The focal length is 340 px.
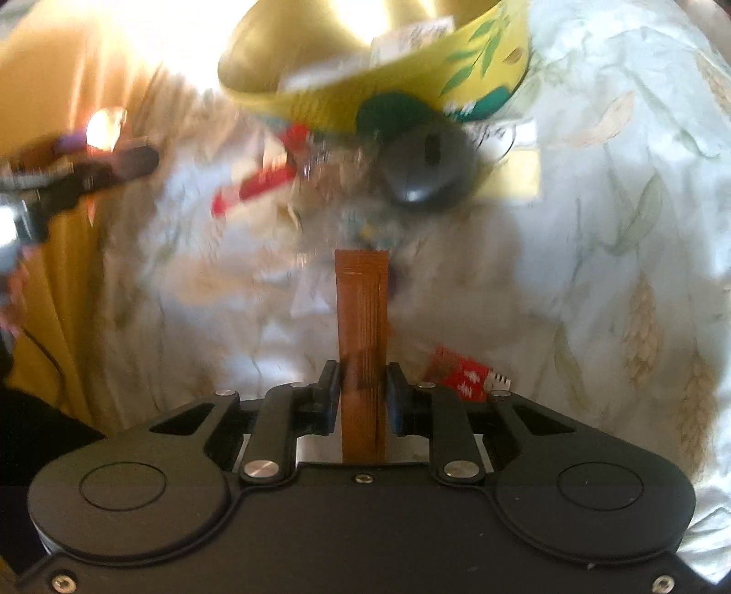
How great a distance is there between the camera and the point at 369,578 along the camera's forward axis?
33 millimetres

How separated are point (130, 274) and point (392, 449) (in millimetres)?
316

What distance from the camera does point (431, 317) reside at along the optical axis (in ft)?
0.620

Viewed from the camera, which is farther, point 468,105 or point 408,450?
point 468,105

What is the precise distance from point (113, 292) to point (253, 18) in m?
0.334

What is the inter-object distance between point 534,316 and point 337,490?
151 millimetres

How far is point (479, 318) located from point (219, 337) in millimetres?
188

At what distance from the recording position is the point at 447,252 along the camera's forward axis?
195 millimetres

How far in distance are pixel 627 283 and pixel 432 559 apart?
0.584ft

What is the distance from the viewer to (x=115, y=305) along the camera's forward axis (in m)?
0.300

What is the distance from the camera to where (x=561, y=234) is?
6.61 inches

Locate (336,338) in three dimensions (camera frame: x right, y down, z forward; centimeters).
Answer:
(-1.7, 3.2, 20.7)

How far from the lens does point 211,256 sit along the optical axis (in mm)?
277

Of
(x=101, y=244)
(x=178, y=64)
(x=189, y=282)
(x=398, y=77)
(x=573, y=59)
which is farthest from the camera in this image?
(x=178, y=64)

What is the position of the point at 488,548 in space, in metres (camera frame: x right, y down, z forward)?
(0.018, 0.039, 0.037)

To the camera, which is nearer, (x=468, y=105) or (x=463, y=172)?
(x=463, y=172)

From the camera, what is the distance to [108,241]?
0.326m

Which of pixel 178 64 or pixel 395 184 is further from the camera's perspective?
pixel 178 64

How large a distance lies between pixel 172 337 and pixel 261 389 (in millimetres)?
109

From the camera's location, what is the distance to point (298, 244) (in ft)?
0.792

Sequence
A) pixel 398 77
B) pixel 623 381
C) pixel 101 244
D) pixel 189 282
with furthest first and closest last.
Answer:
pixel 101 244, pixel 189 282, pixel 398 77, pixel 623 381

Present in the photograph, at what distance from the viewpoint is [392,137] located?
189 mm

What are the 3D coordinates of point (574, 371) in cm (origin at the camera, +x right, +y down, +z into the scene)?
(11.1, 4.5, 15.1)
